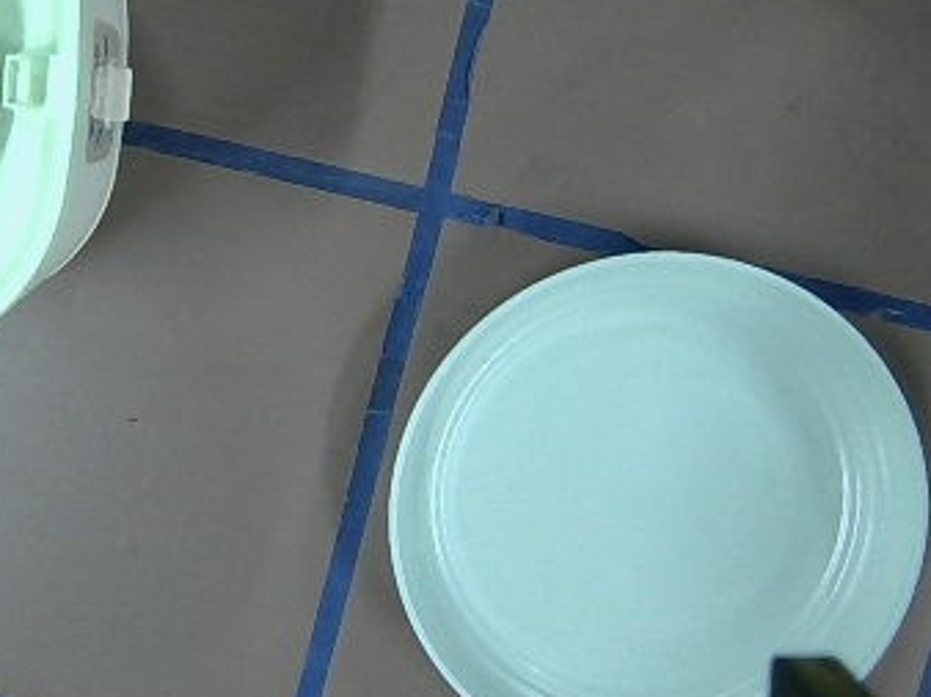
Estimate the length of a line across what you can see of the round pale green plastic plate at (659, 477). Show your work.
Actual span ≈ 20.1 cm
Edge pixels: (441, 672), (869, 348)
Span in the image = √((869 - 441)² + (672 - 348)²) = 537 px
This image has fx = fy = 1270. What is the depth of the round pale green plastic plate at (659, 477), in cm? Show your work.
Distance = focal length × actual span / span in the image = 1270 × 20.1 / 537 = 47.5 cm
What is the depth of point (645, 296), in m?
0.478
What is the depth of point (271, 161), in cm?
49.1
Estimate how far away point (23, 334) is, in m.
0.499
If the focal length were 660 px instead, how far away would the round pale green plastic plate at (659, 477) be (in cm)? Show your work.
Distance = focal length × actual span / span in the image = 660 × 20.1 / 537 = 24.7 cm
